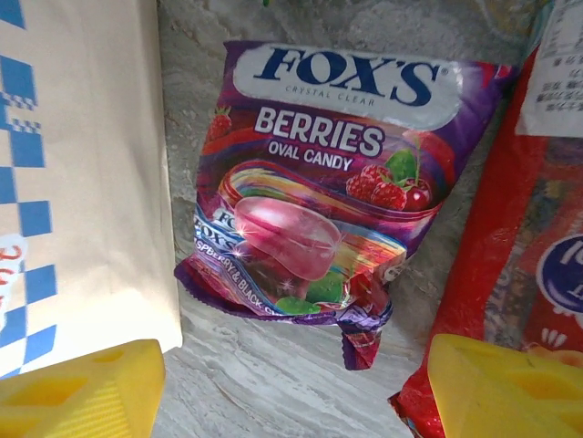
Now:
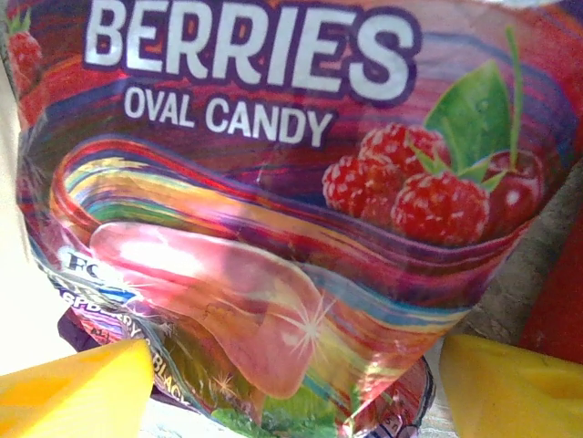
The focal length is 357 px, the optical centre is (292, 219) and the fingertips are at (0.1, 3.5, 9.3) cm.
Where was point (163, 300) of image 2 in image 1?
[258, 242]
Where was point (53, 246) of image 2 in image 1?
[213, 208]
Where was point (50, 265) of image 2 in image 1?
[206, 219]
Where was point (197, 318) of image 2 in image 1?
[273, 254]
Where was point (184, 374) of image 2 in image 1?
[260, 286]
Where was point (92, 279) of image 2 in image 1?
[227, 227]
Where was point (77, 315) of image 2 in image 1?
[197, 257]
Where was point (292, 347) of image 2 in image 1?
[325, 257]
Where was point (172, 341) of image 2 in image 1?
[254, 271]
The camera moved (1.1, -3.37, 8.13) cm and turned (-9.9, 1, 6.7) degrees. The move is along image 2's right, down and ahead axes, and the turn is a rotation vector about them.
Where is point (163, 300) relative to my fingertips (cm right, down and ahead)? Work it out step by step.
Same point in image 1: (258, 242)
Lens distortion: small
With the camera's turn undone = (258, 242) rotated by (9.9, -1, -6.7) degrees = (251, 184)
Shift in y = 184 − 300 = -116 px
Pixels from centre = 184 − 219 = -35 px
Depth = (focal length × move down − pixels from centre × move ahead) / shift = (357 × (-3.37) − (-35) × 8.13) / (-116) = (-1203.09 − (-284.55)) / (-116) = -918.54 / (-116) = 7.9 cm
Right of the camera = (x − centre x) × depth / focal length = (163 − 292) × 7.9 / 357 = -2.9 cm
Down from the camera = (y − centre y) × depth / focal length = (300 − 219) × 7.9 / 357 = 1.8 cm
From the fingertips = (right, down, depth) − fingertips = (-2.9, 1.8, 7.9) − (0.1, 3.5, 9.3) = (-3.0, -1.7, -1.4) cm
Would closing now pinch that exact spot? no
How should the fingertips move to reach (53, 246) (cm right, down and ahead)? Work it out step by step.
Same point in image 1: (213, 208)
Lens distortion: small
With the camera's turn undone = (213, 208) rotated by (9.9, -1, -6.7) degrees = (201, 155)
Shift in x = 201 − 53 = 148 px
Pixels from centre = 201 − 292 = -91 px
Depth = (focal length × move right − pixels from centre × move ahead) / shift = (357 × 1.1 − (-91) × 8.13) / 148 = (392.7 − (-739.83)) / 148 = 1132.53 / 148 = 7.7 cm
Right of the camera = (x − centre x) × depth / focal length = (53 − 292) × 7.7 / 357 = -5.2 cm
Down from the camera = (y − centre y) × depth / focal length = (246 − 219) × 7.7 / 357 = 0.6 cm
From the fingertips = (right, down, depth) − fingertips = (-5.2, 0.6, 7.7) − (0.1, 3.5, 9.3) = (-5.3, -2.9, -1.6) cm
Would closing now pinch that exact spot? no
